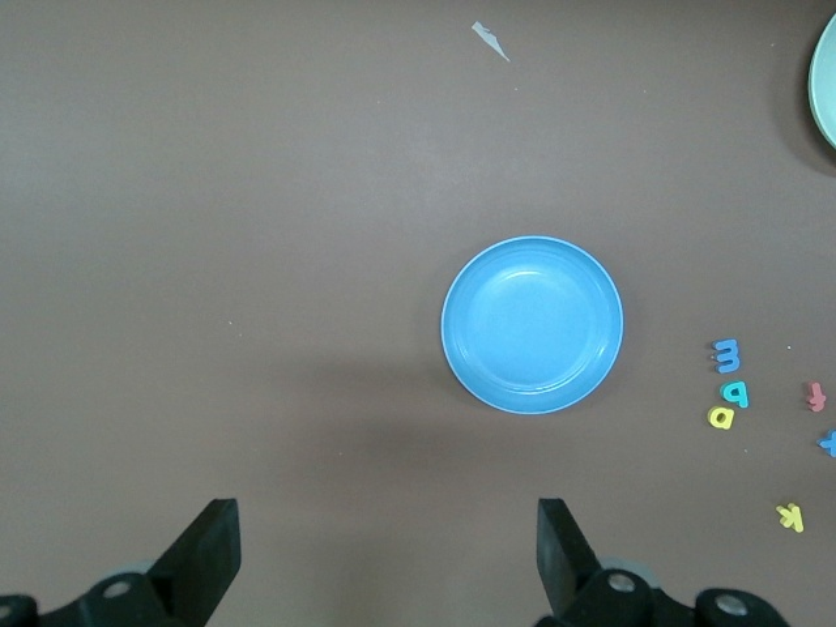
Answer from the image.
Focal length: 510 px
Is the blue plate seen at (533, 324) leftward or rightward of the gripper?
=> right
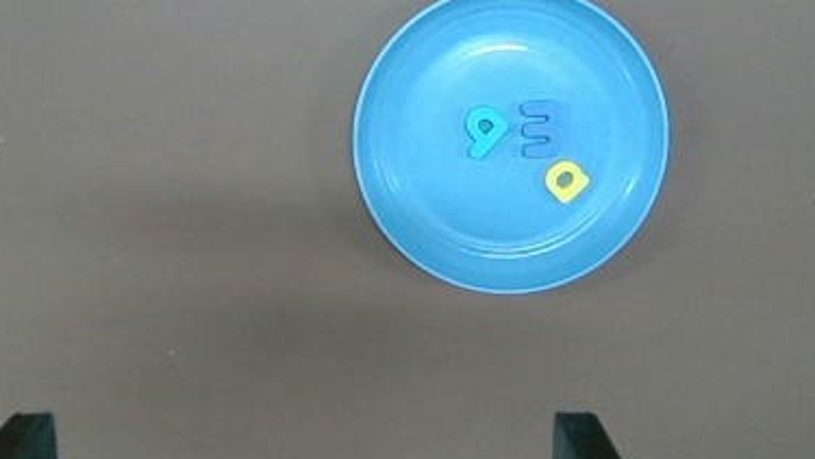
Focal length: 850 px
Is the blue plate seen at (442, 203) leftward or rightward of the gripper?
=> right
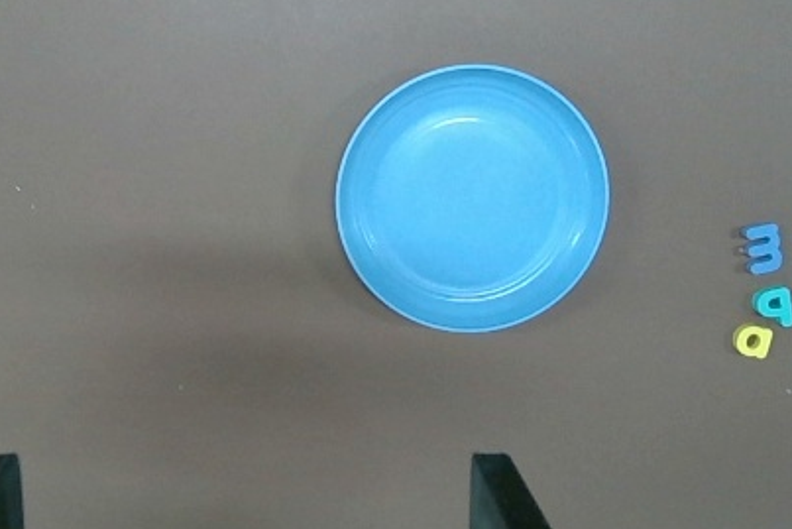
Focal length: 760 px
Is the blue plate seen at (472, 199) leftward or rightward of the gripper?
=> right
